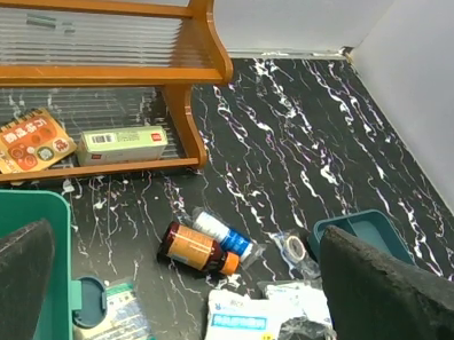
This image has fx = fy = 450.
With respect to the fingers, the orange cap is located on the right.
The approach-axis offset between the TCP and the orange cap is 0.21 m.
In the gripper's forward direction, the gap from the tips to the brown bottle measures 0.21 m.
